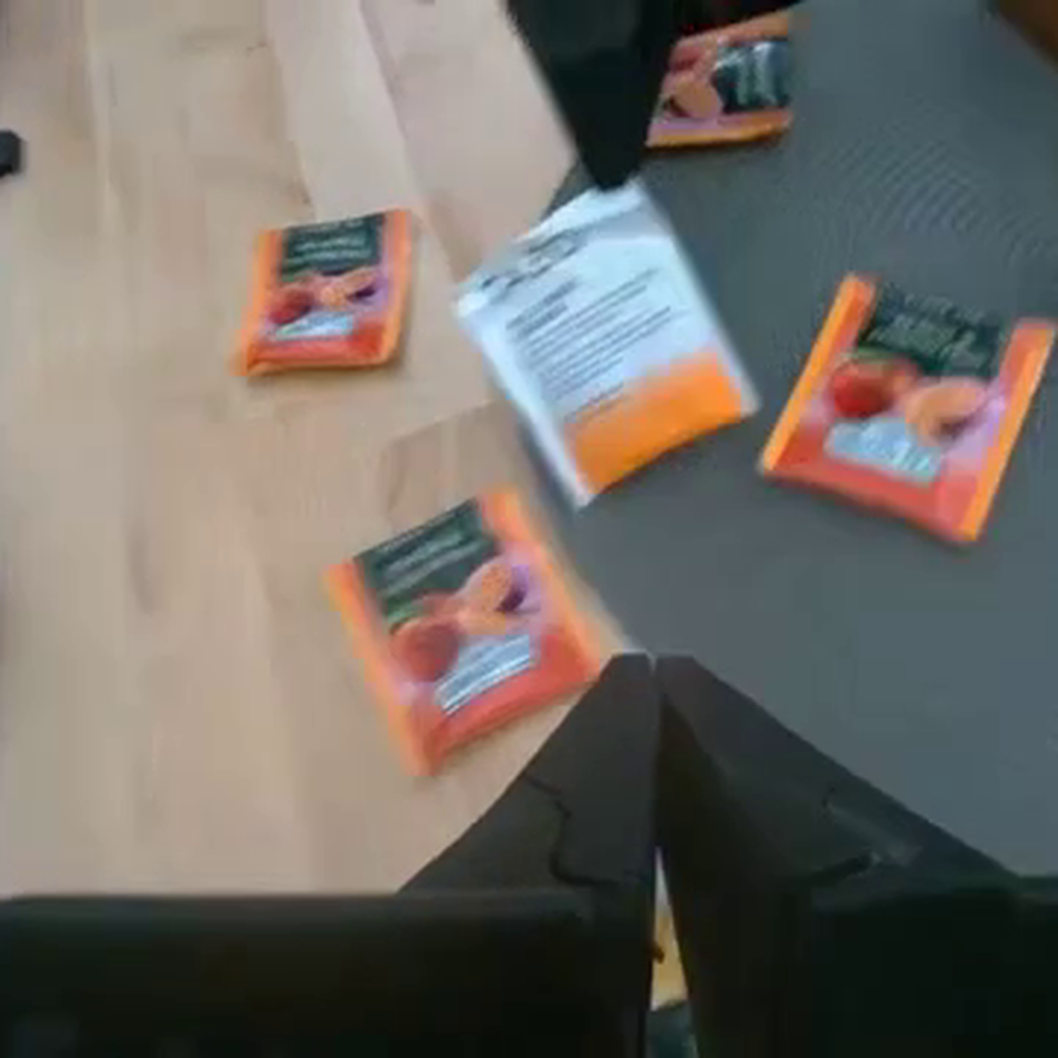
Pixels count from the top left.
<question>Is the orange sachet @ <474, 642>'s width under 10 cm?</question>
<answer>Yes.</answer>
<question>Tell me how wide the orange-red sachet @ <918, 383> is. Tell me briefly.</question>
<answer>About 6.4 cm, judging by the image.</answer>
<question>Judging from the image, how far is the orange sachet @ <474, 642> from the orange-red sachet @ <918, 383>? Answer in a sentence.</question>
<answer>I get 15.5 cm.</answer>
